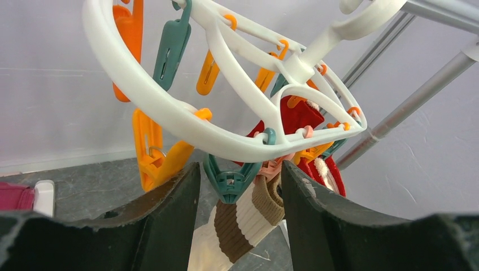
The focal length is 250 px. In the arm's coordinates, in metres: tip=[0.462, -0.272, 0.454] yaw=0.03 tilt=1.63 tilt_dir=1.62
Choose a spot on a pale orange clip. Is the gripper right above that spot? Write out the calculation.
Pale orange clip: pixel (159, 166)
Going straight down, the gripper lands at: (240, 166)
Offset right in the picture ≈ -0.046 m
Offset up in the picture ≈ -0.009 m
Picture right, in the arm's axes = (cos(yaw), sin(yaw)) = (cos(0.03), sin(0.03)) = (1.000, 0.030)
Picture up, in the arm's axes = (-sin(yaw), cos(yaw)) = (-0.030, 1.000)
Move = offset right × picture right + offset up × picture up = -0.046 × (1.000, 0.030) + (-0.009) × (-0.030, 1.000) = (-0.046, -0.010) m
Goal = tip + move = (0.462, -0.272) + (-0.046, -0.010) = (0.416, -0.282) m
Length of the move = √((-0.046)² + (-0.010)²) = 0.047 m
Lined up (within 0.02 m)? 0.047 ≥ 0.02, so no
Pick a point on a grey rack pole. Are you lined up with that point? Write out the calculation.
Grey rack pole: pixel (461, 62)
Going straight down, the gripper lands at: (240, 166)
Offset right in the picture ≈ 0.250 m
Offset up in the picture ≈ 0.167 m
Picture right, in the arm's axes = (cos(yaw), sin(yaw)) = (cos(0.03), sin(0.03)) = (1.000, 0.030)
Picture up, in the arm's axes = (-sin(yaw), cos(yaw)) = (-0.030, 1.000)
Move = offset right × picture right + offset up × picture up = 0.250 × (1.000, 0.030) + 0.167 × (-0.030, 1.000) = (0.245, 0.175) m
Goal = tip + move = (0.462, -0.272) + (0.245, 0.175) = (0.707, -0.097) m
Length of the move = √(0.245² + 0.175²) = 0.301 m
Lined up (within 0.02 m)? 0.301 ≥ 0.02, so no
